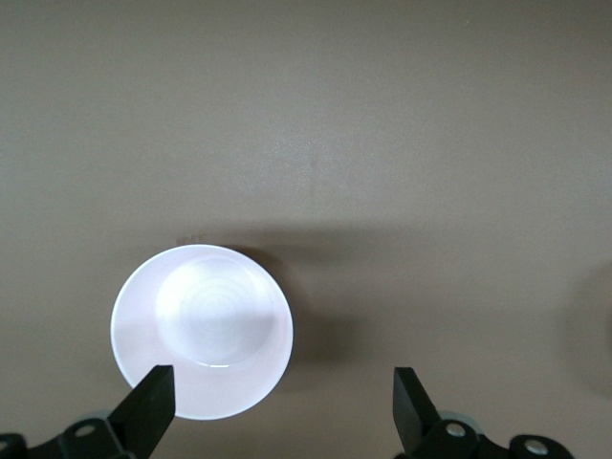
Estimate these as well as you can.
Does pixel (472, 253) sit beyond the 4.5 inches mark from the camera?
yes

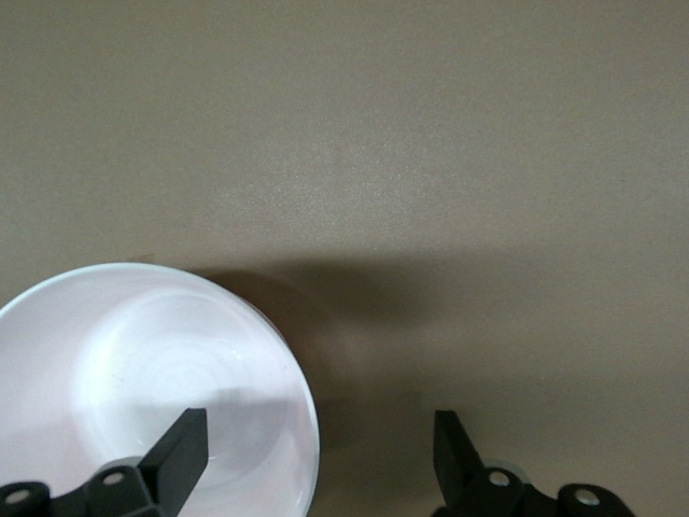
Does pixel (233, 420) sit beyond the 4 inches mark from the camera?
yes

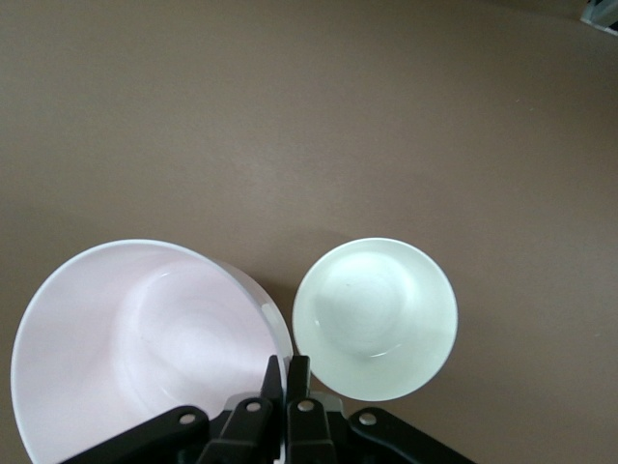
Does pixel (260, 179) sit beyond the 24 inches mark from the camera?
no

